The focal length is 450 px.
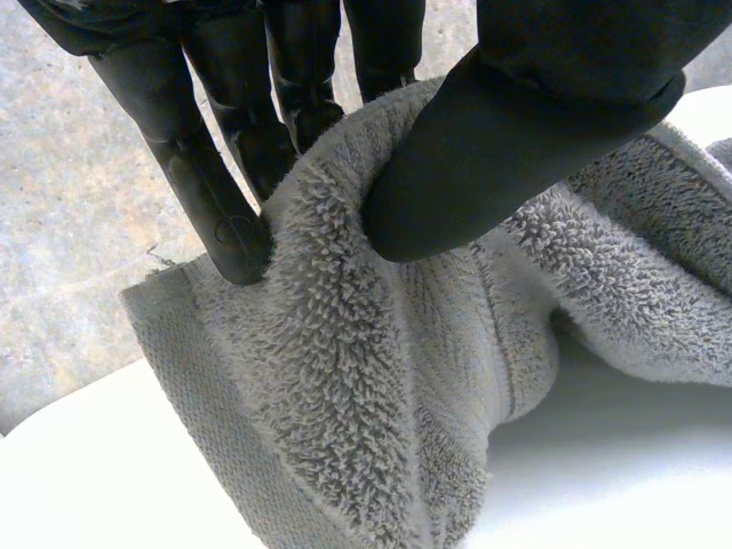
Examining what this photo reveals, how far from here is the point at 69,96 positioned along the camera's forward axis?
1.596 feet

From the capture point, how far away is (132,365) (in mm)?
579

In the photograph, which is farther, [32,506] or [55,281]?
[55,281]

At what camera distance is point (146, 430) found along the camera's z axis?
0.47m

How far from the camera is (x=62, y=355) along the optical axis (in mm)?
553

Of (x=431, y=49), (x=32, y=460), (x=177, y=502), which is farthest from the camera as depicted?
(x=431, y=49)

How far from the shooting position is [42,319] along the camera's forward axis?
53.5cm

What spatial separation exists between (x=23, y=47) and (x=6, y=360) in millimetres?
354

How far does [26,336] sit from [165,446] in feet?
0.82

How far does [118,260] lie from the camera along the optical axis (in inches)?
21.60

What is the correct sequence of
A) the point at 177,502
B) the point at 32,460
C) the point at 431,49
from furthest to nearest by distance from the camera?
the point at 431,49, the point at 32,460, the point at 177,502

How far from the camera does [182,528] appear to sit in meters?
0.35

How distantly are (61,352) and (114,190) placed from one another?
21.5 cm

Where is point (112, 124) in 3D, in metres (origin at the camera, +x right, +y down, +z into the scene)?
(-0.290, -0.176, 0.508)

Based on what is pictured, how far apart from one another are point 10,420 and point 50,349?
0.325 ft

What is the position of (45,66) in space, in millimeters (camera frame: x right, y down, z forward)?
(-341, -224, 472)

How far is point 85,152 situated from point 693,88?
1.01 metres

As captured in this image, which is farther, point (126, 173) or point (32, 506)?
point (126, 173)

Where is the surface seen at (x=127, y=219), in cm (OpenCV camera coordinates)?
(-29.0, -7.2, 54.0)

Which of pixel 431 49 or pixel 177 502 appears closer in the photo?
pixel 177 502

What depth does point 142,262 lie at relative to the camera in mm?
560

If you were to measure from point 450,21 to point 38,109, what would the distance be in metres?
0.52

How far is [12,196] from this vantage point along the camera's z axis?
1.614 feet
